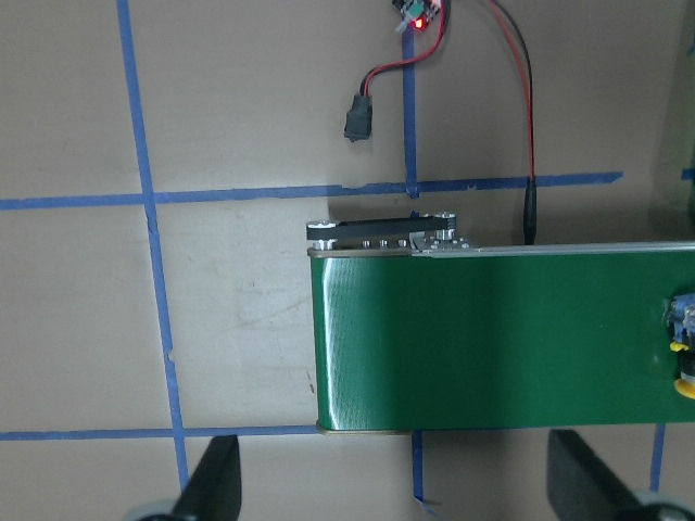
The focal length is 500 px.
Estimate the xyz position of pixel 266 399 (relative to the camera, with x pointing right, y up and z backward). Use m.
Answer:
(-0.083, -0.137, -0.501)

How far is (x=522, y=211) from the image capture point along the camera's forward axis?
45.3 cm

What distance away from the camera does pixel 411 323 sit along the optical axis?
1.322ft

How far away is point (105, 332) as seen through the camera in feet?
1.609

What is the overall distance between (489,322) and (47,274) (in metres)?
0.408

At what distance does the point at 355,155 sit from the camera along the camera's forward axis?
1.465ft

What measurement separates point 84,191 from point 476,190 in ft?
1.169

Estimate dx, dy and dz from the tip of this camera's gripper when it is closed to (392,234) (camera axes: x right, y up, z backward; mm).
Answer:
(22, 80, -249)

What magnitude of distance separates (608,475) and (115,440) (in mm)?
517

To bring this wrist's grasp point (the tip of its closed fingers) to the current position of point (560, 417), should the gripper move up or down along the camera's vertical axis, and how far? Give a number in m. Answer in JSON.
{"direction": "down", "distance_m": 0.071}

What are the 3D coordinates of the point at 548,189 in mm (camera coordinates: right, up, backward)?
(177, 65, -449)

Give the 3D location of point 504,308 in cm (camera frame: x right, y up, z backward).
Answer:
(12.2, -3.7, -39.8)

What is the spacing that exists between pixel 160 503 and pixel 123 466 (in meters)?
0.056

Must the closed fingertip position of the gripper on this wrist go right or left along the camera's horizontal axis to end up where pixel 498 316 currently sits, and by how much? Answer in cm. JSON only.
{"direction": "right", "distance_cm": 10.5}

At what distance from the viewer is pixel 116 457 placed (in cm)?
52.0

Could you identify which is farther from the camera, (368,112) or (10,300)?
(10,300)

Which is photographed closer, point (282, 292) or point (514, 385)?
point (514, 385)

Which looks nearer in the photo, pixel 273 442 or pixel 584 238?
pixel 584 238

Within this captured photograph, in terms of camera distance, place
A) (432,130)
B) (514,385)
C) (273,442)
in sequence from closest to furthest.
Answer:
(514,385) → (432,130) → (273,442)

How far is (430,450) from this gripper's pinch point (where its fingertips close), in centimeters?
37.9

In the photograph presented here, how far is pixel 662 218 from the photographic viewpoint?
452 millimetres

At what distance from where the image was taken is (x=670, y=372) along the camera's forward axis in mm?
407

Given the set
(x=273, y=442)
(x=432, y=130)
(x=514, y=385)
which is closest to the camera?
(x=514, y=385)

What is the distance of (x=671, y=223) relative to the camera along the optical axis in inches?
17.82

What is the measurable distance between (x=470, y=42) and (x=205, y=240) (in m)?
0.291

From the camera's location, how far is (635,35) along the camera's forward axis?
1.376 ft

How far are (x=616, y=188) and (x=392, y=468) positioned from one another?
34.4 cm
